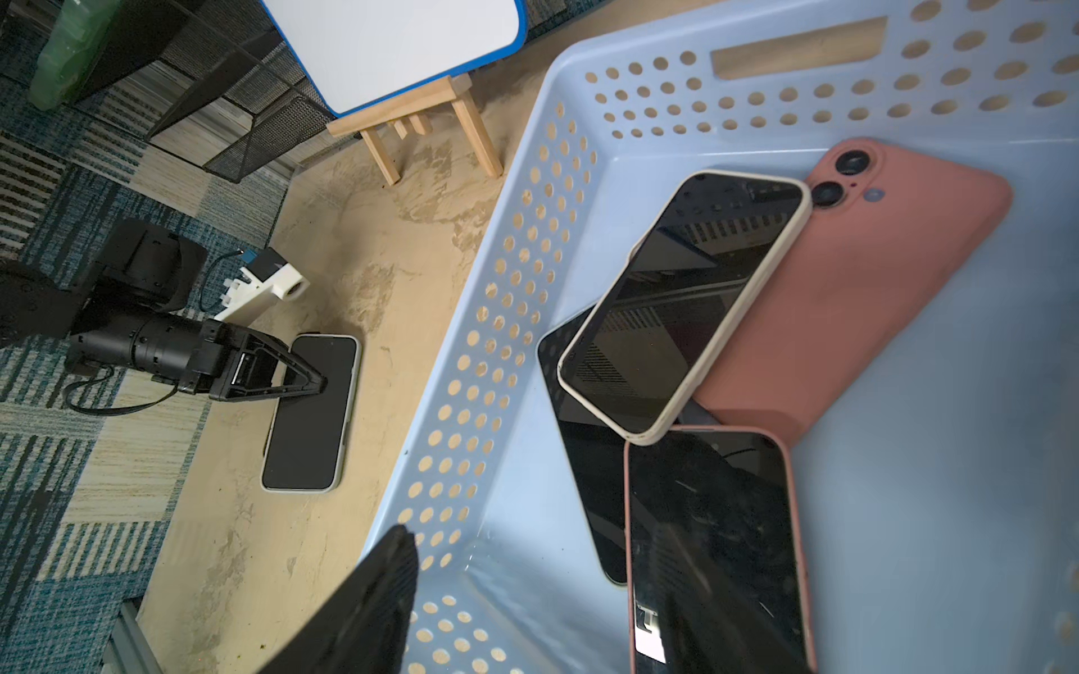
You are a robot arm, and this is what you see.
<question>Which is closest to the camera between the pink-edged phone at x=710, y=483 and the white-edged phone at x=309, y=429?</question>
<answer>the pink-edged phone</answer>
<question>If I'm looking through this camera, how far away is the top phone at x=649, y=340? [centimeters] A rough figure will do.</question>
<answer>22 cm</answer>
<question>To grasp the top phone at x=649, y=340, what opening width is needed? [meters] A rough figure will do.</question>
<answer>0.08 m</answer>
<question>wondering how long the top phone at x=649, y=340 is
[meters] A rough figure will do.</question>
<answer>0.16 m</answer>
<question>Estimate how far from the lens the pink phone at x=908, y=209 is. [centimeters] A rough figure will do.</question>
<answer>18 cm</answer>
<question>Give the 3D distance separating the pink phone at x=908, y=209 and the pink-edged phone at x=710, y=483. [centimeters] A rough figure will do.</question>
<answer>15 cm</answer>
